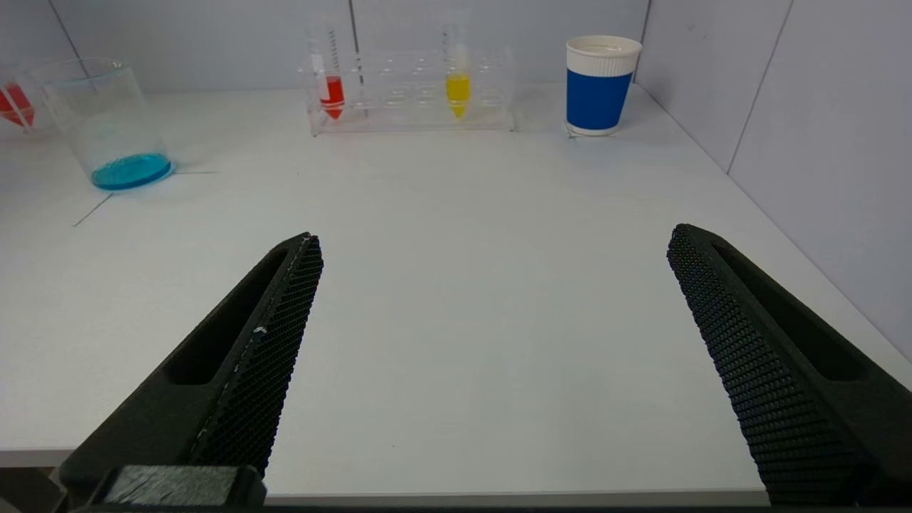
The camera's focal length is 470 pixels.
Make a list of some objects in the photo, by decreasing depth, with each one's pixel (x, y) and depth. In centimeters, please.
- test tube: [456, 53], 55.6 cm
- clear test tube rack: [385, 90], 53.4 cm
- test tube: [332, 99], 52.5 cm
- blue and white paper cup: [600, 69], 46.8 cm
- clear plastic cup: [99, 106], 40.0 cm

